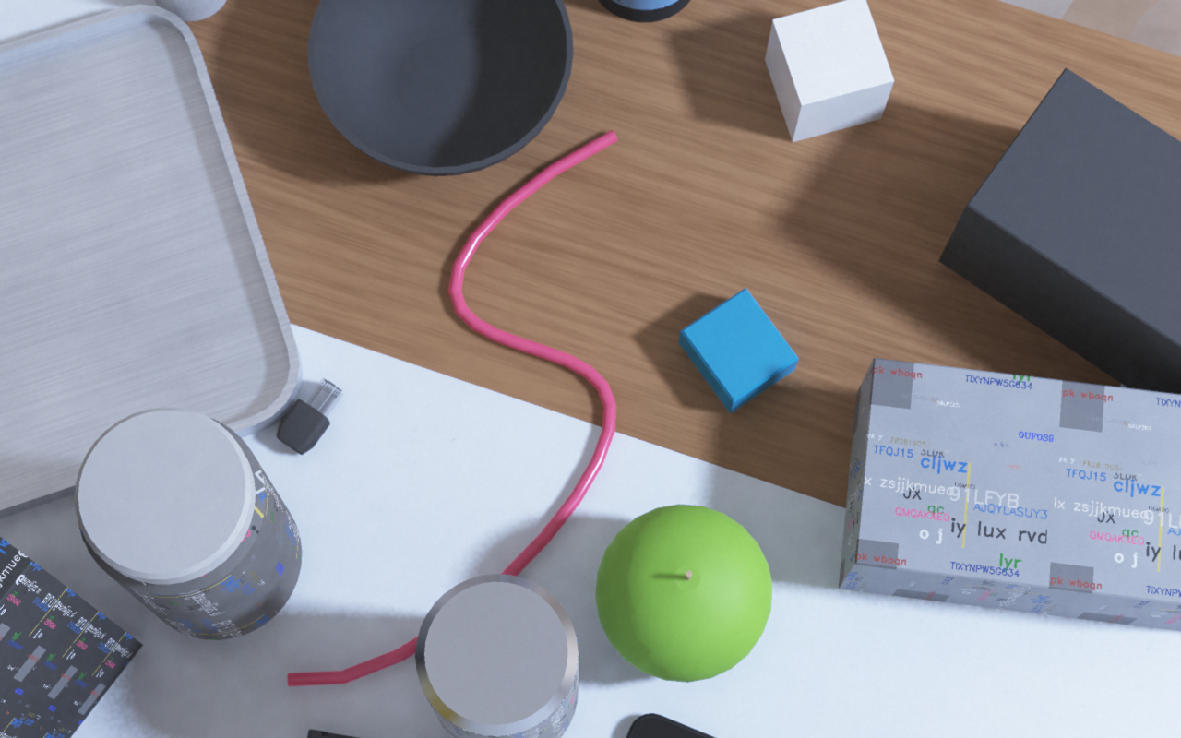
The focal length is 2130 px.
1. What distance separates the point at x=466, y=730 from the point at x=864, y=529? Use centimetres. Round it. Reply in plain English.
About 20 centimeters.
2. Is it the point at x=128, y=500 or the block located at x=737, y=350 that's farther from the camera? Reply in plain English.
The farther one is the block located at x=737, y=350.
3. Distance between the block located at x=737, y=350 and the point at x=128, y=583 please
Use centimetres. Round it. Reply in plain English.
31 centimeters or so.
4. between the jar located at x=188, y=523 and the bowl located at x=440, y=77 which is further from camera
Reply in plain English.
The bowl, by depth.
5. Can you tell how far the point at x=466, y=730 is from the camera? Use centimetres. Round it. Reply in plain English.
About 85 centimeters from the camera.
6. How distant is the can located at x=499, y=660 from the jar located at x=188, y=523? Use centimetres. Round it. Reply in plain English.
I'd say 14 centimeters.
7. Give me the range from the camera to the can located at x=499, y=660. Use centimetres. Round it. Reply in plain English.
Estimated at 86 centimeters.
